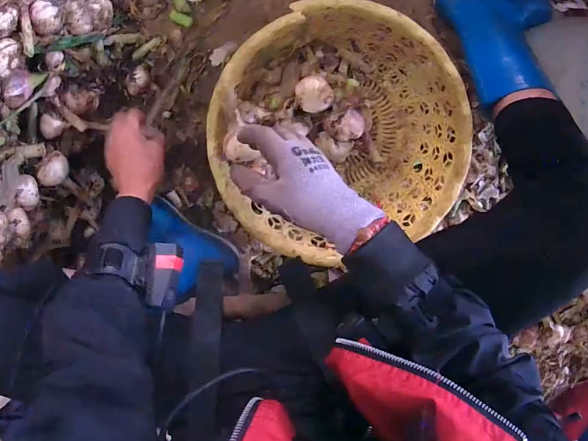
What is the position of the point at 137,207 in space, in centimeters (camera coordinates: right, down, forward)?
(-17.5, -1.3, 37.6)

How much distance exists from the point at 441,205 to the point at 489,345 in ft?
0.77

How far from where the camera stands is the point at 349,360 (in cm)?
23.7

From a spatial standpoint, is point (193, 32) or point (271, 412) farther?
point (193, 32)

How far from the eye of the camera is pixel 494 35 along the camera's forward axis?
0.42 m

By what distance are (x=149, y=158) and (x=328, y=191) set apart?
22.7 cm

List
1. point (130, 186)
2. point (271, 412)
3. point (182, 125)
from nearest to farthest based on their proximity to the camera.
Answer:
point (271, 412) → point (130, 186) → point (182, 125)

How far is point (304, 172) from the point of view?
1.024 ft

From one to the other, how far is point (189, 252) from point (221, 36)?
31.7 centimetres

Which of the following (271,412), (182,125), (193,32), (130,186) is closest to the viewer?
(271,412)

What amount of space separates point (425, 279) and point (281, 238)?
0.844 feet

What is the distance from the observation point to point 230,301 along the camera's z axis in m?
0.44

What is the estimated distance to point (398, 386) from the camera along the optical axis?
0.20m

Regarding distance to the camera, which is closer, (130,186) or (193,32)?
(130,186)

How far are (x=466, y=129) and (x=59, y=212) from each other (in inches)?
23.83

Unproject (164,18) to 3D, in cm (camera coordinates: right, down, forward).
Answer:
(-18.6, -29.5, 44.3)

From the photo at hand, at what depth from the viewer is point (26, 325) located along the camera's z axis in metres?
0.24

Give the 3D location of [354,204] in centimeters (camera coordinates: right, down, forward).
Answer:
(5.2, -1.3, 30.4)

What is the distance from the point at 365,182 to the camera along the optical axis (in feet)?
1.85

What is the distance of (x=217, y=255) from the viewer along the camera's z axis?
0.50 m

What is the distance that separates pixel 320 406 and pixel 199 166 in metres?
0.40

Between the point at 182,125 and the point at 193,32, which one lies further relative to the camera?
the point at 182,125

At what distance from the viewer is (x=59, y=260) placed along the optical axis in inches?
21.12
